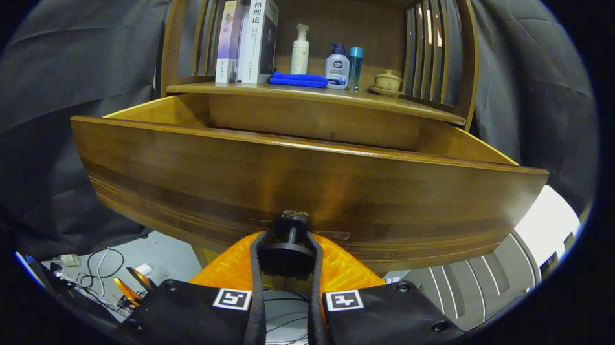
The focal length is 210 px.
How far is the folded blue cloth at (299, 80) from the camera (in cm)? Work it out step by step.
Real span ≈ 13.5 cm
Edge pixels: (269, 78), (328, 82)
Span in the image = sqrt((328 - 269)^2 + (82 - 78)^2) = 59 px
Distance = focal length * real span / span in the image = 210 * 13.5 / 59 = 48.1 cm
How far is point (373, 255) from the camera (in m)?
0.14
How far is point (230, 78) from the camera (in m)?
0.45
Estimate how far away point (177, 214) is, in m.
0.15
